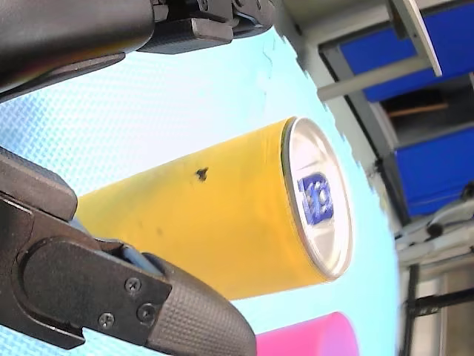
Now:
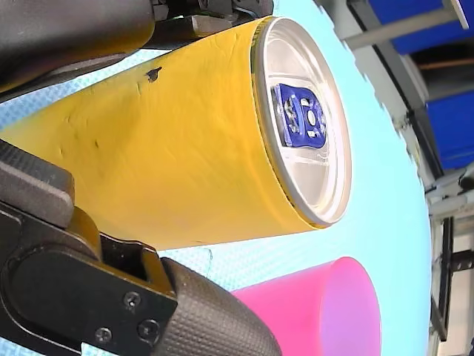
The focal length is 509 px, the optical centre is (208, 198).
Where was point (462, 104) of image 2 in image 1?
[431, 151]
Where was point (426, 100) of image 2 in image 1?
[395, 147]
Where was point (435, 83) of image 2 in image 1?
[404, 129]
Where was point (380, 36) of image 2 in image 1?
[352, 86]
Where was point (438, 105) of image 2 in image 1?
[406, 152]
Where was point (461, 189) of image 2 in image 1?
[428, 236]
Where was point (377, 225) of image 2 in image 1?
[352, 276]
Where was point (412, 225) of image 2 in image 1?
[383, 275]
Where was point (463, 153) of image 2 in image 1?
[430, 200]
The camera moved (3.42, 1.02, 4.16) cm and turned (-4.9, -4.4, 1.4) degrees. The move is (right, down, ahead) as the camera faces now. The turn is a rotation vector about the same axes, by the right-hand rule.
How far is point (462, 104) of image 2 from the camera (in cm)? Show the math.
Same point in image 1: (431, 151)
Lens distortion: too large to triangulate
Estimated depth ≈ 242.7 cm
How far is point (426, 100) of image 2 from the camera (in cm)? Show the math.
Same point in image 1: (395, 147)
Lens distortion: too large to triangulate
Estimated depth ≈ 254.7 cm
